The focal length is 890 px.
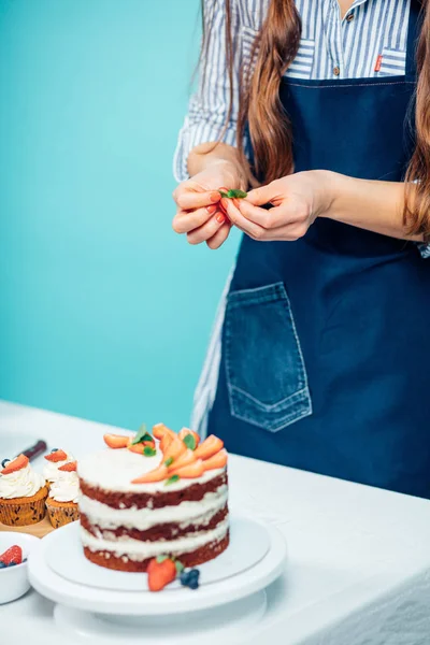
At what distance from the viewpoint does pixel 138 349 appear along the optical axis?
3297 millimetres

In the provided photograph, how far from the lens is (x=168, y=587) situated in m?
0.85

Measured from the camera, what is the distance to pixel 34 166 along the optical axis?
348 cm

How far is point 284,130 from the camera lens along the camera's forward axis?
1608 millimetres

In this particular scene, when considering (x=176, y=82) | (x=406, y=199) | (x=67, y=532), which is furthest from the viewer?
(x=176, y=82)

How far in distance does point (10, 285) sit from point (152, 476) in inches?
114

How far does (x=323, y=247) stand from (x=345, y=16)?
1.34 feet

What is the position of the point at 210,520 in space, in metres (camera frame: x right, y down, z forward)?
(-0.01, 0.21, 0.92)

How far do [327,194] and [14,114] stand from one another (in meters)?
2.37

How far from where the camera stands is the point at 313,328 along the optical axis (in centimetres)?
162

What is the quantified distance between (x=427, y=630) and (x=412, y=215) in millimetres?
689

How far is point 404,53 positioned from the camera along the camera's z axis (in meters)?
1.54

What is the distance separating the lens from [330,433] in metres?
1.62

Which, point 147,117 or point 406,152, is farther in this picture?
point 147,117

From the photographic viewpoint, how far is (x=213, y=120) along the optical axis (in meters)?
1.77

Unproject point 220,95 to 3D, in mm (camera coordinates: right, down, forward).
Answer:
(12, -452, 1766)

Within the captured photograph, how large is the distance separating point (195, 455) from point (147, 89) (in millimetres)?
2355

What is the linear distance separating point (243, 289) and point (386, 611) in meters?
0.84

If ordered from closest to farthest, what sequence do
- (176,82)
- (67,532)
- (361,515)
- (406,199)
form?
(67,532)
(361,515)
(406,199)
(176,82)

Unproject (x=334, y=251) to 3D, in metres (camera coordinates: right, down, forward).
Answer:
(0.22, -0.13, 1.62)

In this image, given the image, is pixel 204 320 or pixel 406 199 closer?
pixel 406 199

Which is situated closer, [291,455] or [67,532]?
[67,532]

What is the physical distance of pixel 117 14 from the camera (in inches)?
123
